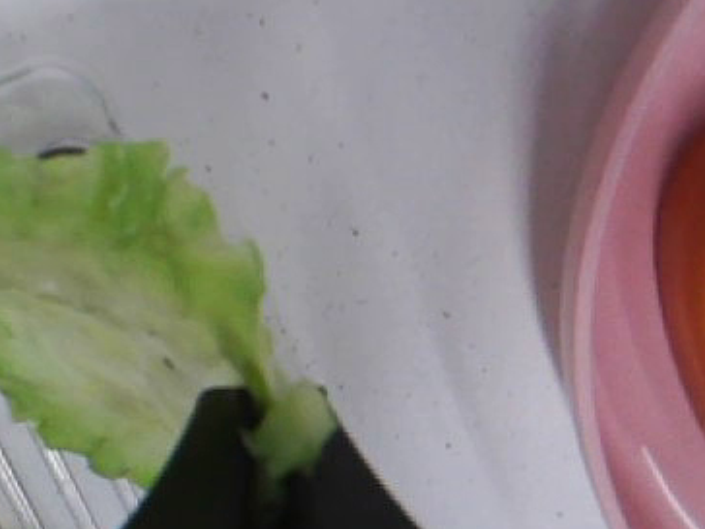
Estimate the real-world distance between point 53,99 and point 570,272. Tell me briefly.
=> approx 0.103 metres
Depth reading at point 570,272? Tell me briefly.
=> Point 570,272 sits about 0.179 metres away.
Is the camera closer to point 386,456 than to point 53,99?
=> no
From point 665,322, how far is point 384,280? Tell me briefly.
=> I'd say 0.056 metres.
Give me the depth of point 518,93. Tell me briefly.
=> It's 0.192 metres away.
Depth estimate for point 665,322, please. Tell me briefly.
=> Roughly 0.202 metres from the viewpoint.
